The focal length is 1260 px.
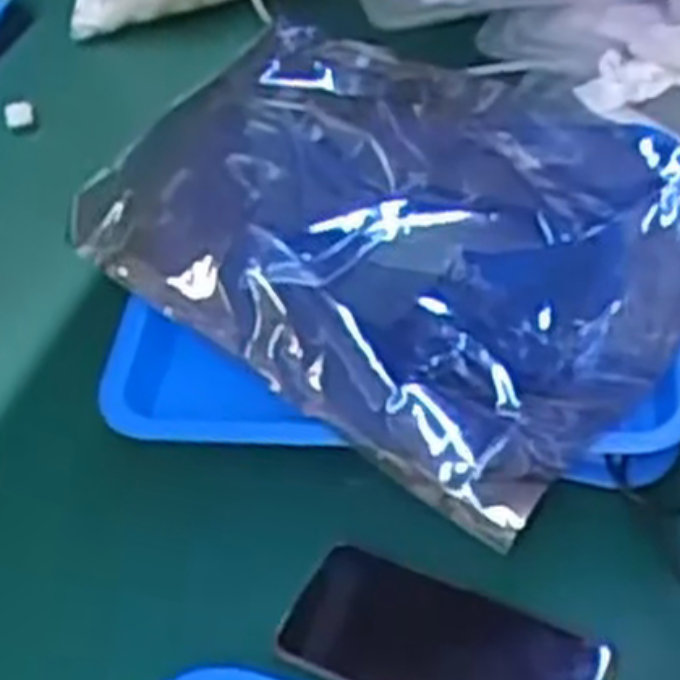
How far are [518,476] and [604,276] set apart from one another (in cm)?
13.5

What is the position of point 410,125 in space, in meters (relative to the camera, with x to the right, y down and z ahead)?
(0.043, -0.130, 0.761)

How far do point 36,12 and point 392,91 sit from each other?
0.378 meters

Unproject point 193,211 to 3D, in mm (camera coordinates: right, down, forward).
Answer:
(-91, -80, 782)

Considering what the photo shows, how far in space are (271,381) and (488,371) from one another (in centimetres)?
11.8

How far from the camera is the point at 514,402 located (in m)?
0.658

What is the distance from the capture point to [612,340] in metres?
0.687

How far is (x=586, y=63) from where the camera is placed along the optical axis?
0.921 meters

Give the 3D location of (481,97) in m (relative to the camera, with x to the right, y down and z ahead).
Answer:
(0.087, -0.149, 0.768)

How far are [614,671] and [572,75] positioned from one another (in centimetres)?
45.7

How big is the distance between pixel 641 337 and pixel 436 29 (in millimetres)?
357

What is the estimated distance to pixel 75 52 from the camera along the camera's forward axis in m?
0.988

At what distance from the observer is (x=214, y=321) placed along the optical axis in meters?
0.720

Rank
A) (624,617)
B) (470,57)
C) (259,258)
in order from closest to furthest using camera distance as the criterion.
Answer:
(624,617)
(259,258)
(470,57)

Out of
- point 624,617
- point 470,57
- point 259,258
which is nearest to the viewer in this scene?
point 624,617

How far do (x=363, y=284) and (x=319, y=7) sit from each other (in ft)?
1.025

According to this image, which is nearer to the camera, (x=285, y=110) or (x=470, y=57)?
(x=285, y=110)

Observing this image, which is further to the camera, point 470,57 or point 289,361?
point 470,57

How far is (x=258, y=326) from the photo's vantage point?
69.9 cm

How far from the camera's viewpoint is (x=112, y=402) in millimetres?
696

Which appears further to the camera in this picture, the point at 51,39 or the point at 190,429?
the point at 51,39

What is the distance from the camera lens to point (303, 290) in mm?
729

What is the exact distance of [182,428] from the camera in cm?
69.3
